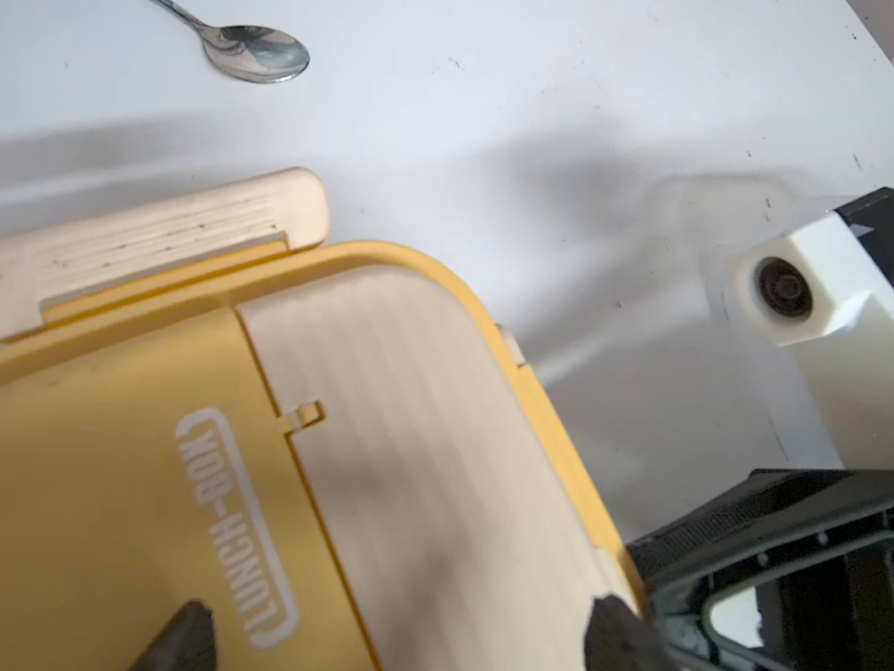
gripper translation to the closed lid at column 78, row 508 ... 0.058 m left, 0.009 m up, 0.015 m forward
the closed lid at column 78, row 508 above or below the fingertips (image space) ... above
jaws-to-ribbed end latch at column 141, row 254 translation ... 0.054 m left, 0.042 m up, 0.050 m forward
